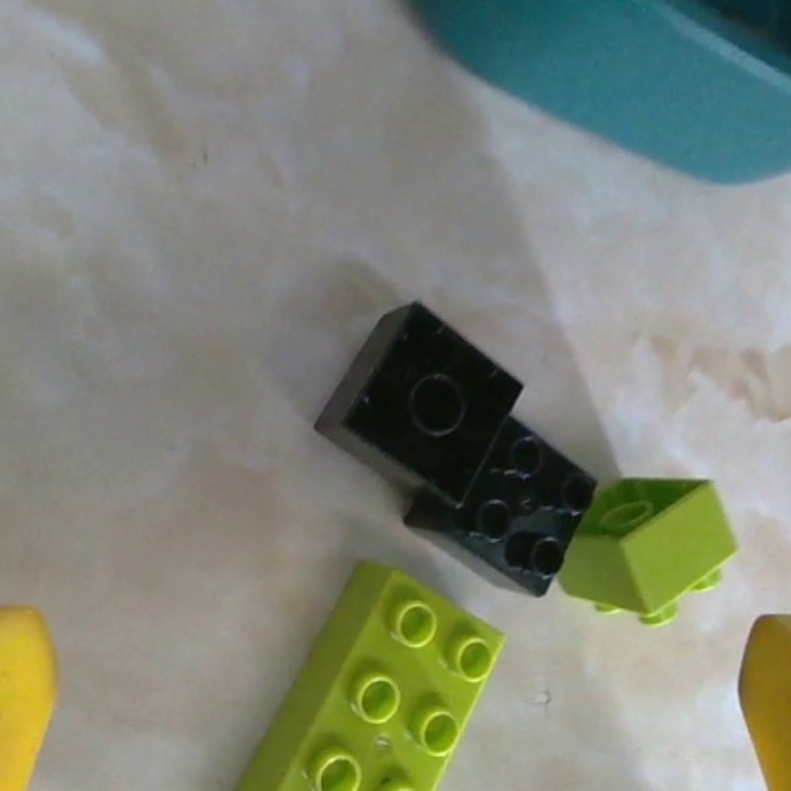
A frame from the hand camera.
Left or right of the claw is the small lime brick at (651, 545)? To bring the tool in line with the small lime brick at (651, 545), nudge it right.
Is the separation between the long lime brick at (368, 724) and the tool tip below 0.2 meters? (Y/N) Y
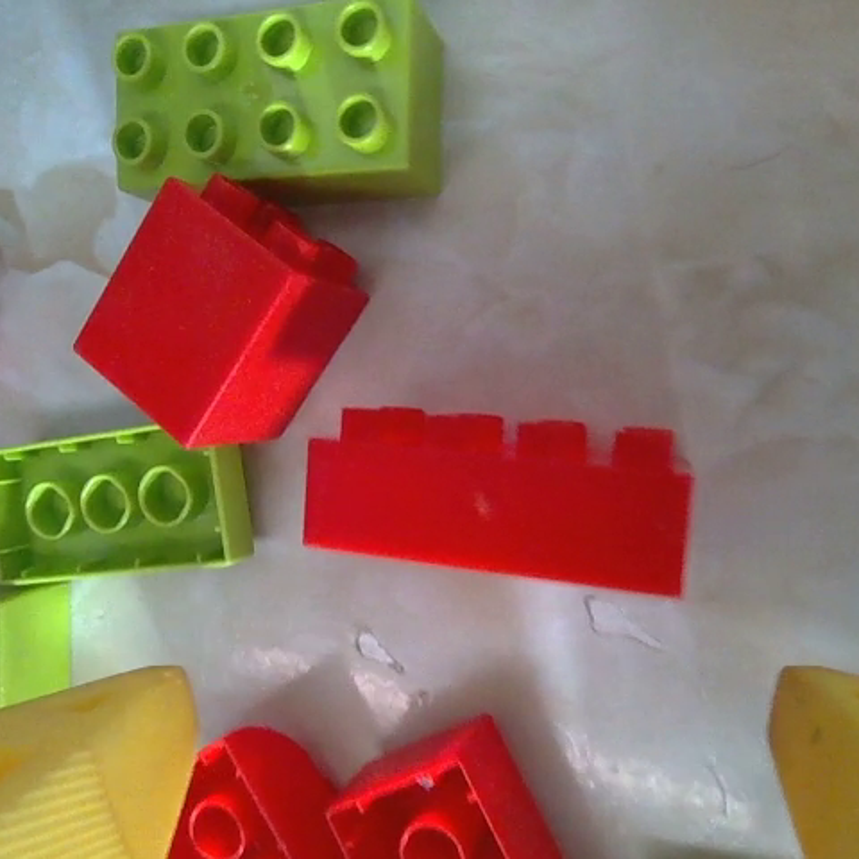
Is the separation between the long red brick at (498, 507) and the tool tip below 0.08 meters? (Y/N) Y
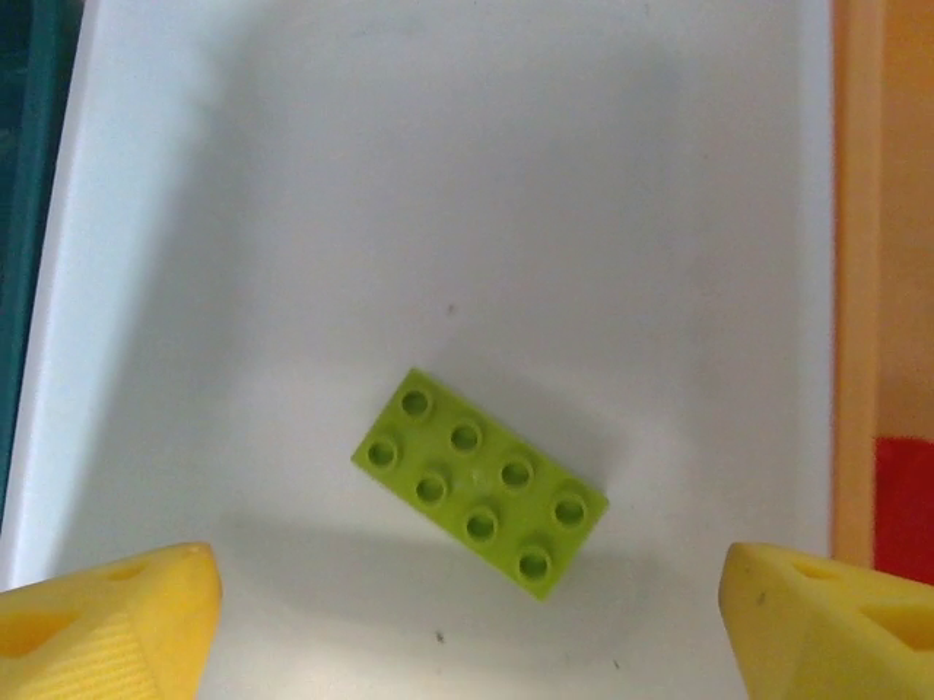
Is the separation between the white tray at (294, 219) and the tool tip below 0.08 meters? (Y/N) N
